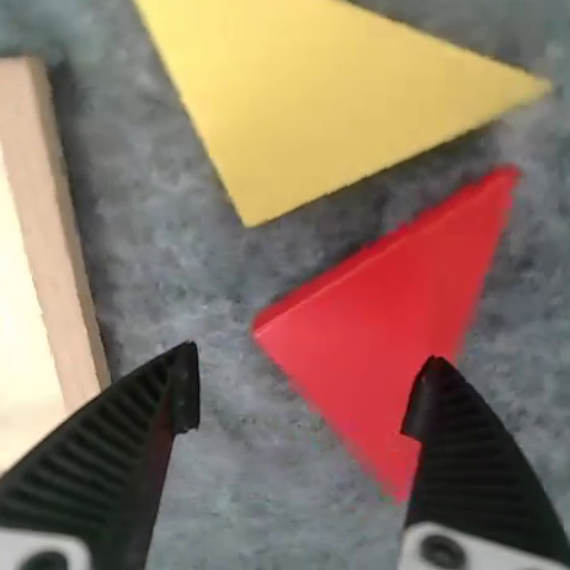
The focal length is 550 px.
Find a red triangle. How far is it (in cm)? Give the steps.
Position in the image: (389, 325)
Opposite edges: (310, 281), (463, 336)
Size in pixels = sqrt((463 - 310)^2 + (336 - 281)^2) = 163 px
Actual size ≈ 3.9 cm
Distance from the camera = focal length * actual size / size in pixels = 550 * 3.9 / 163 = 13.2 cm
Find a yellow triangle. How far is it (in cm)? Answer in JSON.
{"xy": [315, 90], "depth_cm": 11.6}
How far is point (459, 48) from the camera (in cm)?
11.3
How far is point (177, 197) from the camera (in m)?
0.130
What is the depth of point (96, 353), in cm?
13.9
